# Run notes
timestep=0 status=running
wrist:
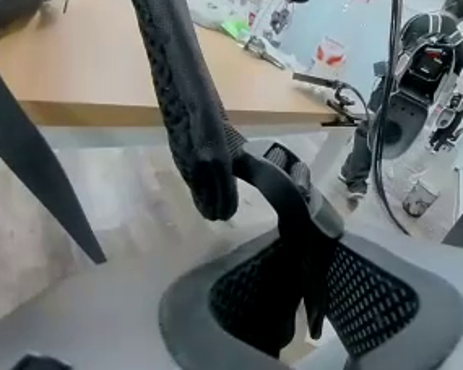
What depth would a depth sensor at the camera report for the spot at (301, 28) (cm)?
Approximately 489.8 centimeters.

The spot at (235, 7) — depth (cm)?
Approximately 69.3 centimeters.

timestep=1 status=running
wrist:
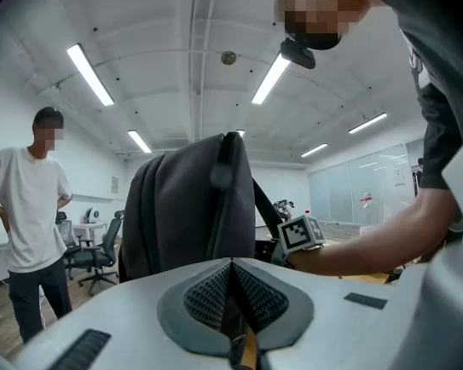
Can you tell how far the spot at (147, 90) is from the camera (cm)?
Approximately 208.3 centimeters.

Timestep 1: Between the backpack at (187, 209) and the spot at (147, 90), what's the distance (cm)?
Approximately 328.1 centimeters.

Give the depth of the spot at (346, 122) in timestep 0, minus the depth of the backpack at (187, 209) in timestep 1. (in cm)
38.1 centimeters.

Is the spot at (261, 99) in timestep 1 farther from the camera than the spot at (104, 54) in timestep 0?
Yep.

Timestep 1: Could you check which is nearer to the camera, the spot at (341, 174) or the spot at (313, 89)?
The spot at (313, 89).

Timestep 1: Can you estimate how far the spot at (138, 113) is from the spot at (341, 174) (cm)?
Approximately 687.2 centimeters.

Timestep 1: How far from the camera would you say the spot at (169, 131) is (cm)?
Approximately 364.2 centimeters.

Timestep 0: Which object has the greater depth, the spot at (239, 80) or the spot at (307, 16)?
The spot at (307, 16).

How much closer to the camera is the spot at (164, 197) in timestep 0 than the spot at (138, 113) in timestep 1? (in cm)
135.1 centimeters.

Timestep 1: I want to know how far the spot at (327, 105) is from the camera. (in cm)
Approximately 298.6 centimeters.

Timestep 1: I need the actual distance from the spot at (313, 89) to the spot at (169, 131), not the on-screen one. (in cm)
Approximately 411.6 centimeters.

